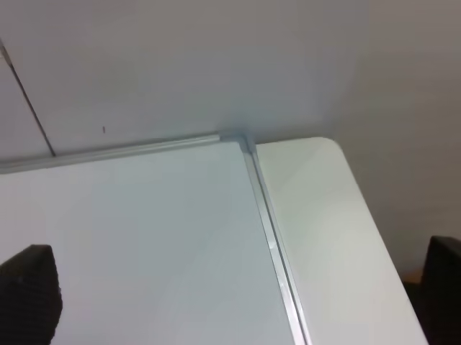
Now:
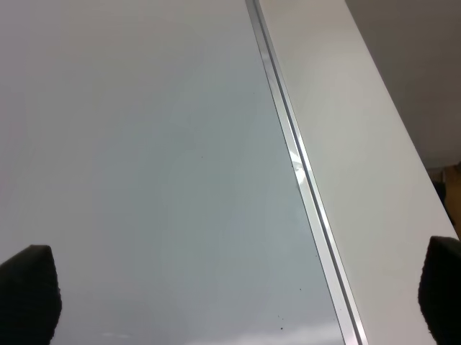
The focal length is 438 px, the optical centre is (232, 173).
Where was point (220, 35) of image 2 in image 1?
[215, 203]
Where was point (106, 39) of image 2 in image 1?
[96, 215]
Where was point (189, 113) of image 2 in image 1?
[184, 314]
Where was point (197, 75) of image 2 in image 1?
[191, 258]
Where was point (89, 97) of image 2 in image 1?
[76, 298]
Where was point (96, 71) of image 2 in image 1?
[84, 260]
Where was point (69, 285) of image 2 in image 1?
out of view
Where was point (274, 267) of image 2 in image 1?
out of view
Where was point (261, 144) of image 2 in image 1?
out of view
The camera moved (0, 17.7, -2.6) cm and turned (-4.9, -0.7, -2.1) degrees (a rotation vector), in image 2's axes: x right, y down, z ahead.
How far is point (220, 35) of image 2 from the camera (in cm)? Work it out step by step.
Match in image 1: (215, 203)
Lens distortion: small
Without the rotation = (215, 203) rotated by (4.9, 0.7, 2.1) degrees = (220, 165)
Shift in y = 165 - 35 = 130 px
Pixels from centre = 165 - 173 = -8 px
Depth = (focal length * move down - pixels from centre * move ahead) / shift = (438 * 17.7 - (-8) * (-2.6)) / 130 = (7752.6 - 20.8) / 130 = 7731.8 / 130 = 59.5 cm
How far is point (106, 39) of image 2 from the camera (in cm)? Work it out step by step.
Match in image 1: (96, 215)
Lens distortion: small
Without the rotation = (96, 215) rotated by (4.9, 0.7, 2.1) degrees = (102, 172)
Shift in y = 172 - 39 = 133 px
Pixels from centre = 172 - 173 = -1 px
Depth = (focal length * move down - pixels from centre * move ahead) / shift = (438 * 17.7 - (-1) * (-2.6)) / 133 = (7752.6 - 2.6) / 133 = 7750 / 133 = 58.3 cm
